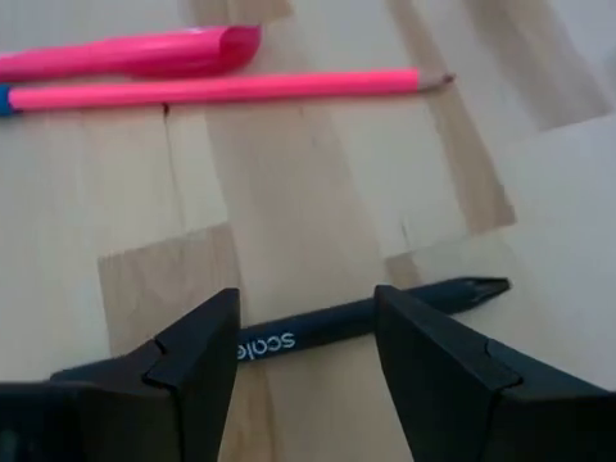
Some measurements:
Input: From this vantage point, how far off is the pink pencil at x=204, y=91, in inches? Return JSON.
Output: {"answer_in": 5.7}
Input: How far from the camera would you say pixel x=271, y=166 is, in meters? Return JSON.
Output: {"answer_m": 0.142}
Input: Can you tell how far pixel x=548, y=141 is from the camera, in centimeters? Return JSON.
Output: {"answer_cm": 14.3}
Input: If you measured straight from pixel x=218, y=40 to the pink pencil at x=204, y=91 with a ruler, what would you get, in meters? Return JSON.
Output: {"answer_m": 0.019}
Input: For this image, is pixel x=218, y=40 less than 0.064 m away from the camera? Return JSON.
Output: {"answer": false}
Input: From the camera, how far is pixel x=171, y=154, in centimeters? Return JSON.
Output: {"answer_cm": 14.4}
